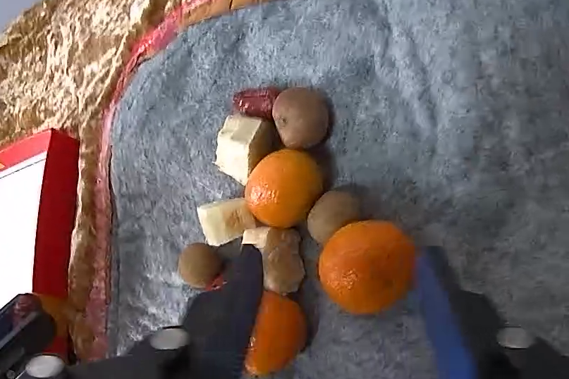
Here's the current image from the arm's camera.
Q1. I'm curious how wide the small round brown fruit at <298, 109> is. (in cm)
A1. 2 cm

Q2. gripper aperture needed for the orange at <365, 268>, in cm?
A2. 3 cm

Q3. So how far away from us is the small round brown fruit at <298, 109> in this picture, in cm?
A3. 18 cm

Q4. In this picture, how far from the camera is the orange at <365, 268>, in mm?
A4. 139 mm

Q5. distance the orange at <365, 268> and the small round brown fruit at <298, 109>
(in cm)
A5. 7 cm

